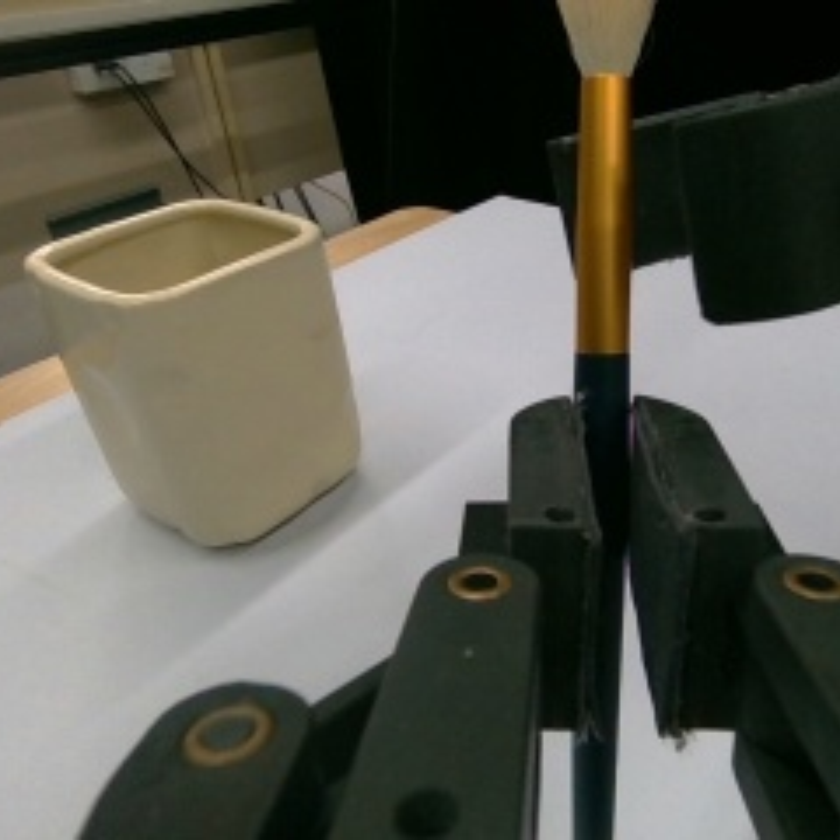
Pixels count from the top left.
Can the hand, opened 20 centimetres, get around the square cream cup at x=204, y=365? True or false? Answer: true
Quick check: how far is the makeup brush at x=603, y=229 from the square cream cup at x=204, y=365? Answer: 19.0 centimetres
